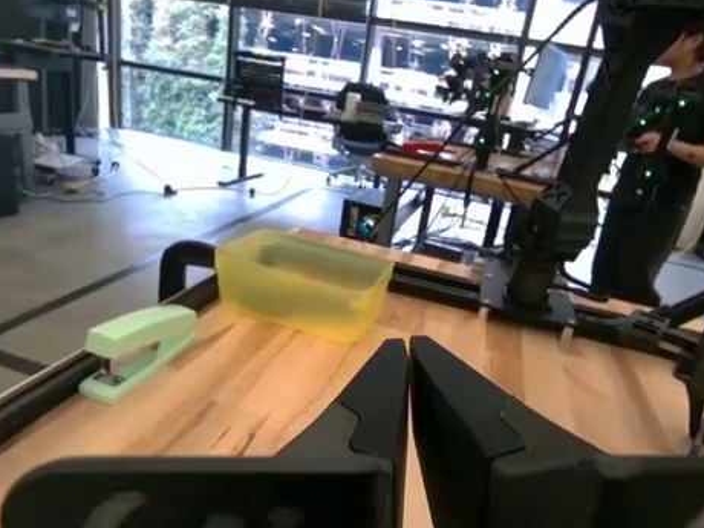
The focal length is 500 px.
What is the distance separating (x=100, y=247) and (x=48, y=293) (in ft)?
1.99

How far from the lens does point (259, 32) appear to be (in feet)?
13.83

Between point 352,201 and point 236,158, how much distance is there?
224.5 centimetres

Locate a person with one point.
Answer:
(668,146)

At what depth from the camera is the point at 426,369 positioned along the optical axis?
0.09 m

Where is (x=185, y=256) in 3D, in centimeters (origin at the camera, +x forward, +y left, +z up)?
(62.3, 20.8, 0.9)

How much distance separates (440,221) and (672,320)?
277.2 cm

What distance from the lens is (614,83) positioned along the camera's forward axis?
528 mm

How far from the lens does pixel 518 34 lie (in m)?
3.72

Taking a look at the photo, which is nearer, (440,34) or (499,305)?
(499,305)

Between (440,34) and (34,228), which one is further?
(440,34)

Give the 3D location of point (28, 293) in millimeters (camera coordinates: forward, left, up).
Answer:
(2191, 1431, -129)

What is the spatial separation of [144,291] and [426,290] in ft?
6.56

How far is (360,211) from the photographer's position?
8.826ft

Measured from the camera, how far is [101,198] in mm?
3618

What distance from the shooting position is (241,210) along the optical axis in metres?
3.75

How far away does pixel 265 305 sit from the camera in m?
0.56
